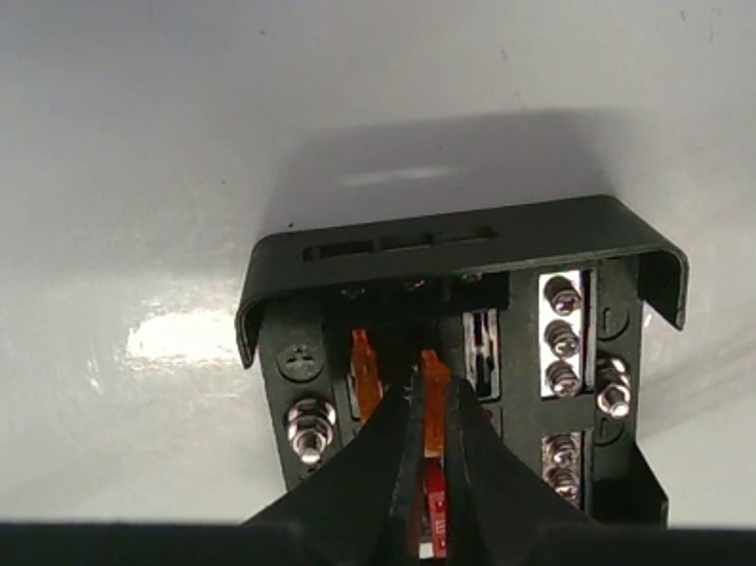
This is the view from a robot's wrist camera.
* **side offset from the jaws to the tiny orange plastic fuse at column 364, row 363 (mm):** 8 left
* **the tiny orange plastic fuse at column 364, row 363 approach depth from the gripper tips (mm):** 7
